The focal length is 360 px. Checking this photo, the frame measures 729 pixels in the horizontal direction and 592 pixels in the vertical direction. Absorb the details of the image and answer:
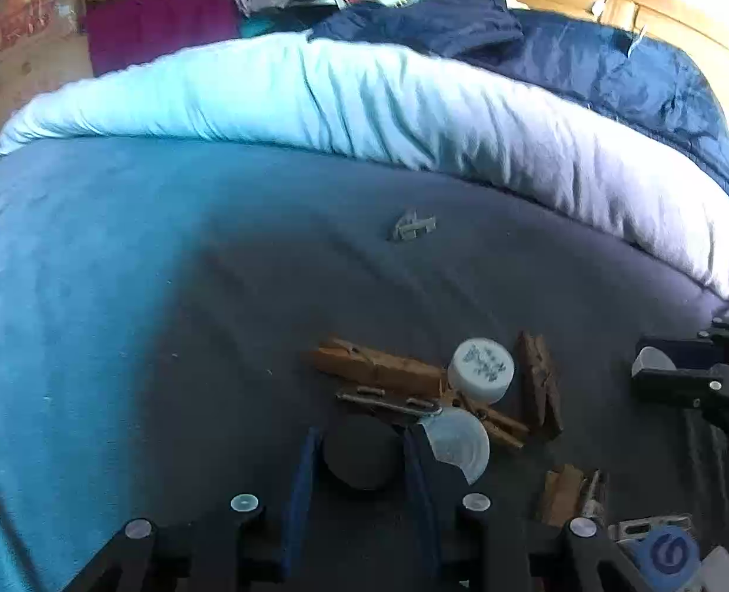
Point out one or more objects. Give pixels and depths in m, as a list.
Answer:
- black cap (361,458): 0.111 m
- small metal clip (412,226): 0.244 m
- blue bed sheet (62,302): 0.169 m

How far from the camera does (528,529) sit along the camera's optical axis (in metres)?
0.065

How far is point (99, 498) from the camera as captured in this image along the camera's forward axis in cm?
9.5

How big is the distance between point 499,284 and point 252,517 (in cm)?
18.7

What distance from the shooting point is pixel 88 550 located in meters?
0.078

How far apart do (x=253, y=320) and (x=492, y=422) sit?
12.0cm

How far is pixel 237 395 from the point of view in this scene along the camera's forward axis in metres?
0.139

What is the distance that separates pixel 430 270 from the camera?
0.211 metres

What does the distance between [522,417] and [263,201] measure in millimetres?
224

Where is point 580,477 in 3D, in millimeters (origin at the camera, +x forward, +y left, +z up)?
(115, -90, -71)

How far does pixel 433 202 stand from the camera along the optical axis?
0.277 metres

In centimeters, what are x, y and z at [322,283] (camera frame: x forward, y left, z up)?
(19.5, 2.3, 0.7)

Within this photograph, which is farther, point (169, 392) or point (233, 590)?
point (169, 392)

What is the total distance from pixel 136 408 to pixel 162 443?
2.3 cm

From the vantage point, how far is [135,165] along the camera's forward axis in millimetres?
316

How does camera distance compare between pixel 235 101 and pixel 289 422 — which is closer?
pixel 289 422

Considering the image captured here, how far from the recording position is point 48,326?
0.506ft

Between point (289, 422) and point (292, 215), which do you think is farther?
point (292, 215)
